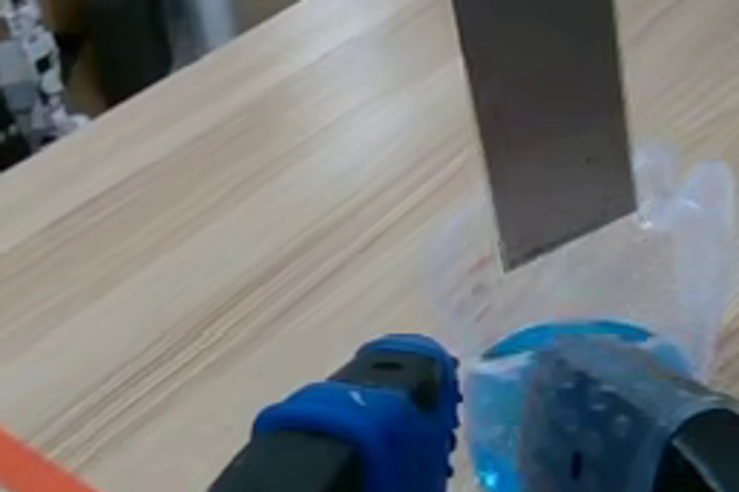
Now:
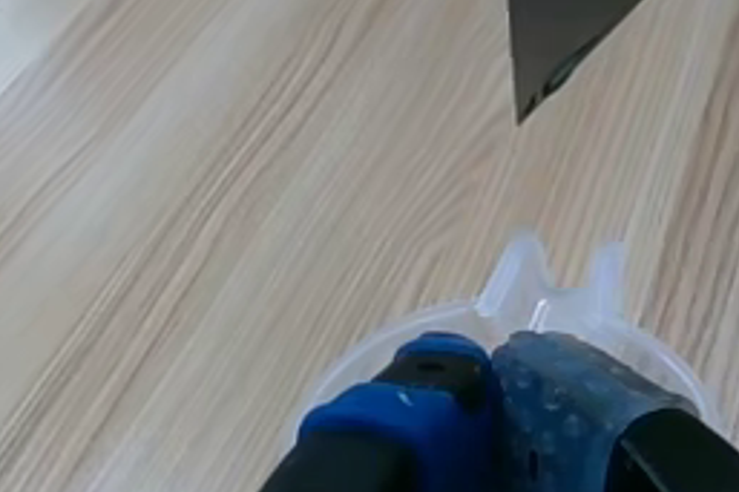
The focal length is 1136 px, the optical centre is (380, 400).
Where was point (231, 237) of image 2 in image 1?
[471, 170]
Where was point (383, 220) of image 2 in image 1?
hidden
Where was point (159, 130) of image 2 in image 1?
[442, 91]
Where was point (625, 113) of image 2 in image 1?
out of view
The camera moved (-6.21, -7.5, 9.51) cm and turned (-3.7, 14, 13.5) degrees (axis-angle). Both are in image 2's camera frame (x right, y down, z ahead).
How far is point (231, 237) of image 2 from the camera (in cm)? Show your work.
In image 1: (471, 170)
Lens distortion: small
With the camera's turn undone = (471, 170) rotated by (3.7, -14, -13.5) degrees = (126, 106)
Shift in y = 106 − 237 = -131 px
Pixels from centre = 106 − 400 = -294 px
Depth = (focal length × move down − pixels from centre × move ahead) / shift = (1136 × (-7.5) − (-294) × 9.51) / (-131) = (-8520 − (-2795.94)) / (-131) = -5724.06 / (-131) = 43.7 cm
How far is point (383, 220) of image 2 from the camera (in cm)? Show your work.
In image 1: hidden, so can't triangulate
Depth ≈ 43.5 cm
